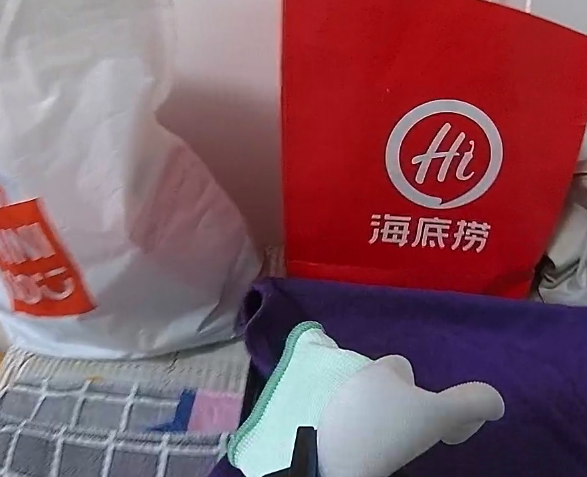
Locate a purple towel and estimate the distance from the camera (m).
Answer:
(524, 379), 0.281 m

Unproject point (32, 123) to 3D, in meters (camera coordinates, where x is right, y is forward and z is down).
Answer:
(-0.135, 0.177, -0.068)

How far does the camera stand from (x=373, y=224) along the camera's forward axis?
30.7 centimetres

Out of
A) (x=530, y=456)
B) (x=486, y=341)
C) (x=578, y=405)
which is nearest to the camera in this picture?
(x=530, y=456)

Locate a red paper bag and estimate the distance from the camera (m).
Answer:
(431,140), 0.265 m

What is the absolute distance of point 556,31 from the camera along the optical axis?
0.696ft

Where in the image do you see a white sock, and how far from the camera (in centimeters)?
(378,426), 8.6 centimeters

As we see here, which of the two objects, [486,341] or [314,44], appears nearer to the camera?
[314,44]

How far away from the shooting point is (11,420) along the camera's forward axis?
24.7cm

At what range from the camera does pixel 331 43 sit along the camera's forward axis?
0.238 m

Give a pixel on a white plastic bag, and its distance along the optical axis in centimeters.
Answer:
[74, 153], 19.0 centimeters

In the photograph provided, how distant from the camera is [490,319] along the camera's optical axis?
12.63 inches

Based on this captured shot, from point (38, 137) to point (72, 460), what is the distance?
8.42 inches

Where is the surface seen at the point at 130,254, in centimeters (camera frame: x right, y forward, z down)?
(-9.4, 22.4, 0.6)

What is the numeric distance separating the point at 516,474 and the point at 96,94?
343 mm

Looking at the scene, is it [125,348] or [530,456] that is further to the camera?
[125,348]

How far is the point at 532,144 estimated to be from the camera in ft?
0.845

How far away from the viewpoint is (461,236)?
305mm

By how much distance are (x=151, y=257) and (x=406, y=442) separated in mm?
193

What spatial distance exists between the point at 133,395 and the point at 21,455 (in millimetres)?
106

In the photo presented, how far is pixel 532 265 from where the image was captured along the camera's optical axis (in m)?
0.315
